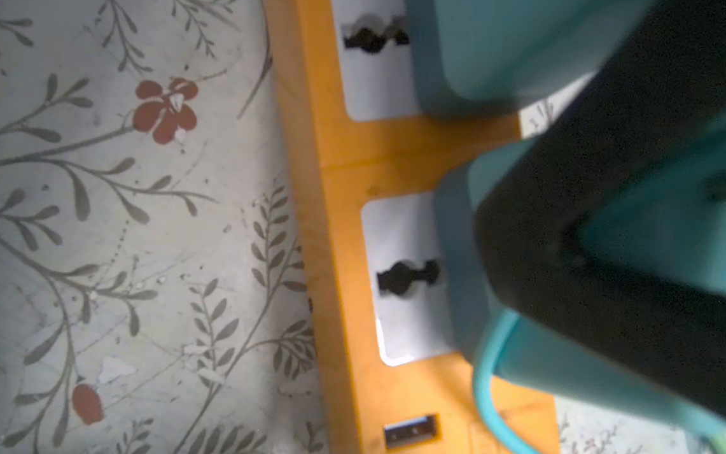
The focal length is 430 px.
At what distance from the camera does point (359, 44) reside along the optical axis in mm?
96

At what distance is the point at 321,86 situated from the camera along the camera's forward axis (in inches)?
3.66

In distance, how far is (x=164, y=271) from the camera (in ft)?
0.36

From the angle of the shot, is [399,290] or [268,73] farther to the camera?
[268,73]

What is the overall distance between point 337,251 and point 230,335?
0.05m

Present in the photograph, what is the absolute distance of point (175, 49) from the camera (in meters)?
0.12

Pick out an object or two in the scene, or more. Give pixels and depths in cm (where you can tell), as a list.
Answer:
- teal adapter (669,251)
- USB ports (411,429): 9.4 cm
- orange power strip (344,172): 9.3 cm

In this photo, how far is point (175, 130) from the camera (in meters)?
0.12

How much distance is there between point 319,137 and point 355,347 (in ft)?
0.14

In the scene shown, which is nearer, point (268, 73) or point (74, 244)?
point (74, 244)

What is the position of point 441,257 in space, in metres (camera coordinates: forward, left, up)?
(0.097, -0.016, -0.007)

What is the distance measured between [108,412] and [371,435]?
0.235 feet

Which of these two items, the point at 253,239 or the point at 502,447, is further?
the point at 253,239

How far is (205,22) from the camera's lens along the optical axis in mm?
122

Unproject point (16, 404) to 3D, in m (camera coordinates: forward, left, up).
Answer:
(0.095, 0.091, -0.044)

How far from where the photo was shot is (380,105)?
0.10 metres

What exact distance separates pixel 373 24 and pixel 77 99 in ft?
0.26

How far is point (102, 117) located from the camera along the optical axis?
0.362ft
